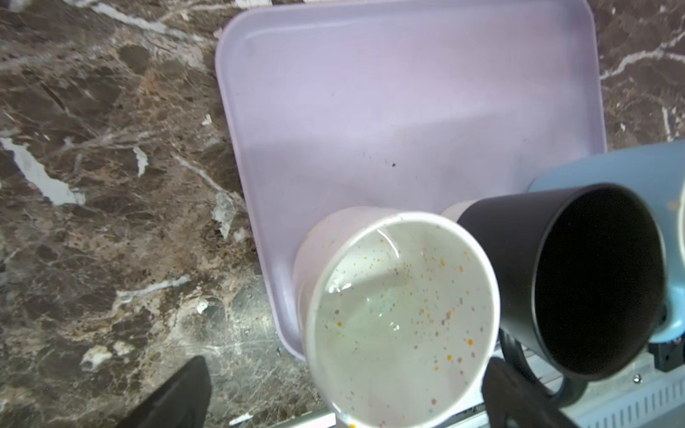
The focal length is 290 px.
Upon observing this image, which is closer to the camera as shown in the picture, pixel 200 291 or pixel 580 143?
pixel 200 291

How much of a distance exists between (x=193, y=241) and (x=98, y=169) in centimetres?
6.7

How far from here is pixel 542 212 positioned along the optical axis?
5.23 inches

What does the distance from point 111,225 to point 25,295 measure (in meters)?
0.058

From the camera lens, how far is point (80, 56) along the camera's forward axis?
16.7cm

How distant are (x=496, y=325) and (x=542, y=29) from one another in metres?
0.246

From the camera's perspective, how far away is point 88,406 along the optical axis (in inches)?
7.03

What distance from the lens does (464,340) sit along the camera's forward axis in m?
0.137

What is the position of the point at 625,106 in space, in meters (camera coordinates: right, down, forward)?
(0.273, -0.097, 0.274)

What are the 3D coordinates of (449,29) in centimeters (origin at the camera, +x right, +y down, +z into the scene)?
(8.2, -13.4, 22.0)

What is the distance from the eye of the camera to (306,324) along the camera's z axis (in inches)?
4.38

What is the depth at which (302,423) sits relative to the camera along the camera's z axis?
213 millimetres

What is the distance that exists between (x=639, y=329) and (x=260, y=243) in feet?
0.706

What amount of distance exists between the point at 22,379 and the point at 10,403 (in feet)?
0.045

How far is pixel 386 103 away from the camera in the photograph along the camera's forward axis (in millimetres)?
211

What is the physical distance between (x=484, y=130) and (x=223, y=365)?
0.842ft

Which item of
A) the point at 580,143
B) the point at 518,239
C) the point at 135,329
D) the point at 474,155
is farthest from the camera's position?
the point at 580,143

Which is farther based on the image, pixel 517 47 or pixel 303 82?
pixel 517 47

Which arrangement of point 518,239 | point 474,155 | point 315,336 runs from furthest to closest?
point 474,155 > point 518,239 > point 315,336

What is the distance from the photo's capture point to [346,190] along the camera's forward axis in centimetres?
20.8

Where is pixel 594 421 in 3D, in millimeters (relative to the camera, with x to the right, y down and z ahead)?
(249, 192, 285)

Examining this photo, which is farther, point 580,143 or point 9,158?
point 580,143

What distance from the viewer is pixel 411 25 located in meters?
0.212
